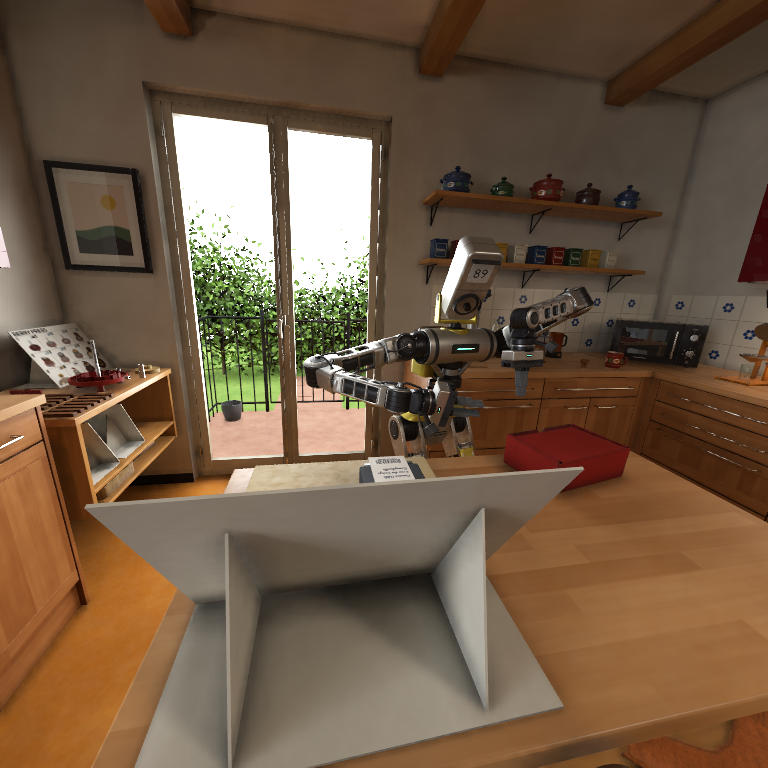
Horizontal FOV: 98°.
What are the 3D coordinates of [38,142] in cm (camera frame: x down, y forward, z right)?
(-120.3, 165.3, -172.1)

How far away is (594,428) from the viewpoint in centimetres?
200.5

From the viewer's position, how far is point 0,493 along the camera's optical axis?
1.02 meters

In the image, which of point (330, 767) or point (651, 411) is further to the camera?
point (651, 411)

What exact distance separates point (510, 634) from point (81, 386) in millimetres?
1919

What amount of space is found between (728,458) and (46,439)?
9.520 ft

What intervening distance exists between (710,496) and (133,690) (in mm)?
1095

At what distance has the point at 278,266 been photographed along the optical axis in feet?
6.71

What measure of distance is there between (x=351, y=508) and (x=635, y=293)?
9.840 ft

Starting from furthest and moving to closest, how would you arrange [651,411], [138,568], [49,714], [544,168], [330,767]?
[544,168], [651,411], [138,568], [49,714], [330,767]

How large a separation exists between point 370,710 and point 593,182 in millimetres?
2866

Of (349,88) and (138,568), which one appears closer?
(138,568)

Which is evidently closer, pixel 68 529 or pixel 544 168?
pixel 68 529

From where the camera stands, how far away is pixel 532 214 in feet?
7.17

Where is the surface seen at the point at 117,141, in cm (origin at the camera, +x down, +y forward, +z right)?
(-124.7, 170.7, -137.0)

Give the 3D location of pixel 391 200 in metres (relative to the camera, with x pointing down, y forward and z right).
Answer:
(-1.112, 2.012, 0.045)

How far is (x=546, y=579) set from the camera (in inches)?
20.39

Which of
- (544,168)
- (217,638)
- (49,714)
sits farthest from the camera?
(544,168)

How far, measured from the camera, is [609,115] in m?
2.10

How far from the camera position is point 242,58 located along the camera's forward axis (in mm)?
1706

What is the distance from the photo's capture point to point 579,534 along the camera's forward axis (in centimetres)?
62.0

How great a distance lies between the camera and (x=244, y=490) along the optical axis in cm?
71.3

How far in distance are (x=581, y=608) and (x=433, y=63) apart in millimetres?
2405
